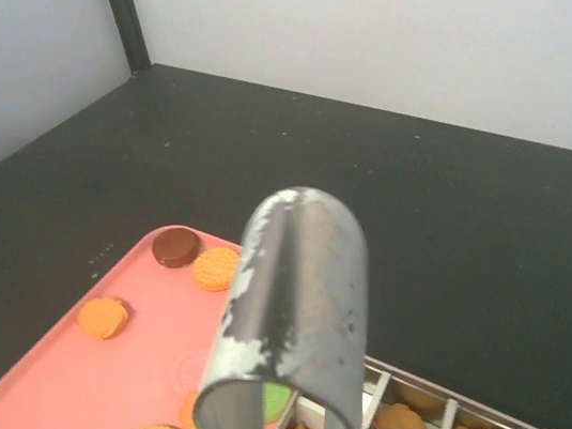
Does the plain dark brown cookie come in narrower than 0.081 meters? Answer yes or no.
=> Yes
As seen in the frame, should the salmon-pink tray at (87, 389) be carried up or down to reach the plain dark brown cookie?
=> Up
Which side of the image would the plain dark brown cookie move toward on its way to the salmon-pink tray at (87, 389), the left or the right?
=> Left
